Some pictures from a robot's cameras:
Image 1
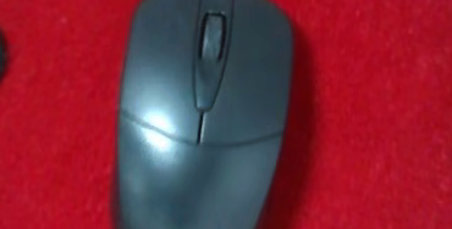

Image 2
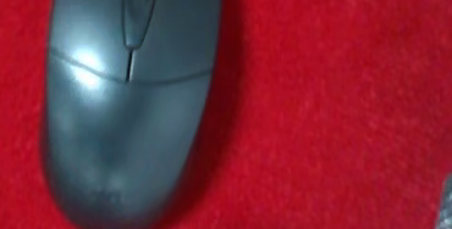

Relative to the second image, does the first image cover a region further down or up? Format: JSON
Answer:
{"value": "up"}
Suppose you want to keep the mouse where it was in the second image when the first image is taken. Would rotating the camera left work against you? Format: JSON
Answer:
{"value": "yes"}
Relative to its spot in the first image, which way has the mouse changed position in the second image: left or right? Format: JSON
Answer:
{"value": "left"}
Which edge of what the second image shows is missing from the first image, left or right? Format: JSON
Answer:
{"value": "right"}
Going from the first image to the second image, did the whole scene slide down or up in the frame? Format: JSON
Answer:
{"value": "up"}
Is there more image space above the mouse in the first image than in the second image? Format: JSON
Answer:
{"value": "yes"}
